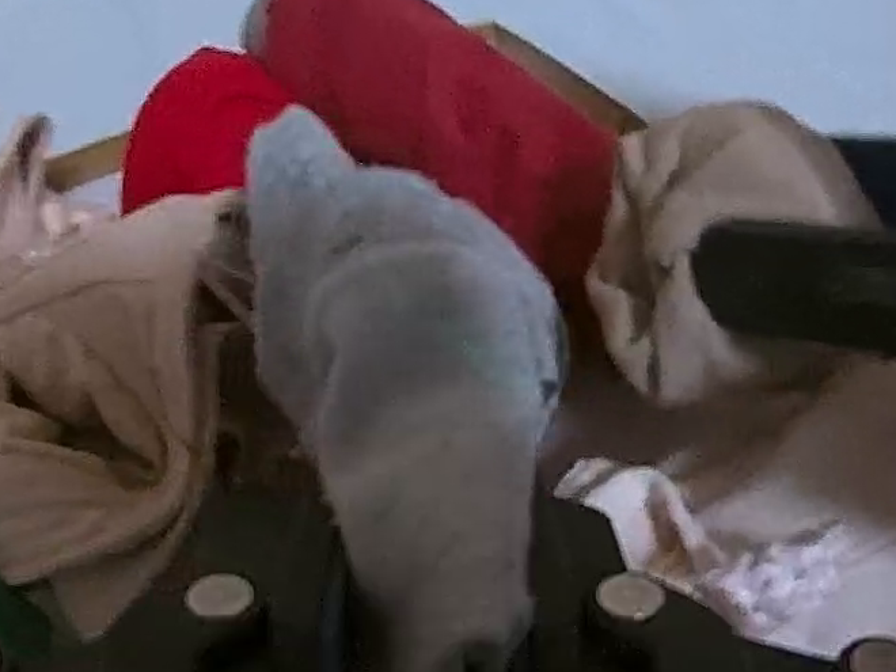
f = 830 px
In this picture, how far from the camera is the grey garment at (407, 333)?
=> 9.6 cm
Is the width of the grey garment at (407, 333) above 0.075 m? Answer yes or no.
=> no
